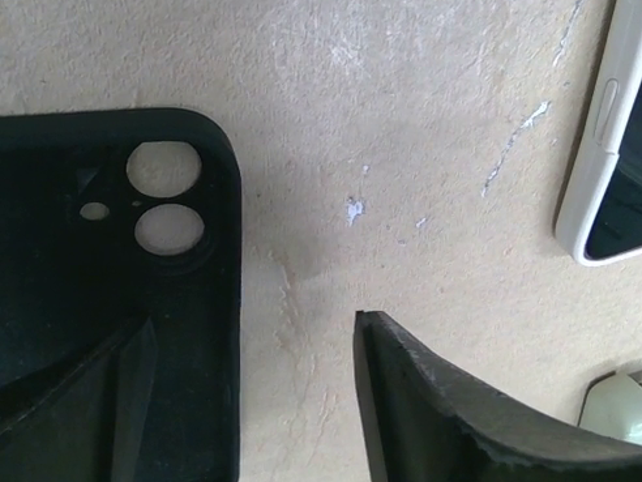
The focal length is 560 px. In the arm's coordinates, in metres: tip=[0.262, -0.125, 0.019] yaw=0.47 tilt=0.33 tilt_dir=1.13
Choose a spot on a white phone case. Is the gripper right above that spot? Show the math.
White phone case: at (640, 1)
Spot straight below the gripper: (246, 294)
Offset right in the image: about 0.089 m
Offset up in the image: about 0.077 m
Image right, in the arm's axes = (cos(yaw), sin(yaw)) = (cos(0.47), sin(0.47)) = (0.892, 0.453)
Image up, in the arm's axes = (-sin(yaw), cos(yaw)) = (-0.453, 0.892)
Move = offset right * image right + offset up * image up = 0.089 * (0.892, 0.453) + 0.077 * (-0.453, 0.892) = (0.045, 0.109) m
New position = tip + move = (0.262, -0.125) + (0.045, 0.109) = (0.307, -0.016) m
Length of the move = sqrt(0.045^2 + 0.109^2) = 0.118 m
Lined up (within 0.02 m)? 0.118 >= 0.02, so no
